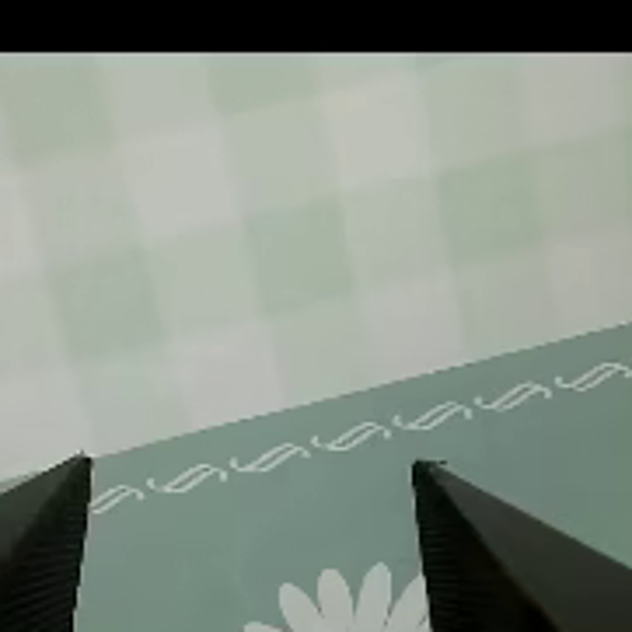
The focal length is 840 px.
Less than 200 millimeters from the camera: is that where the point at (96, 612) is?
no
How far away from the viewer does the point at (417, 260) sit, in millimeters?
The z-distance from the camera to the point at (417, 260) is 337 millimeters.
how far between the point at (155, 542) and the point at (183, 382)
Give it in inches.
Measured in 3D, the distance from the point at (155, 542) to the point at (183, 382) is 2.7 inches.
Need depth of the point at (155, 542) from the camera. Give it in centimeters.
The estimated depth of the point at (155, 542) from the camera is 33.5 centimeters.
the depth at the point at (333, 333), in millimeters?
In camera coordinates, the point at (333, 333) has a depth of 335 millimeters.
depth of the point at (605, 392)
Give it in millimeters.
From the lens, the point at (605, 392) is about 355 millimeters away.
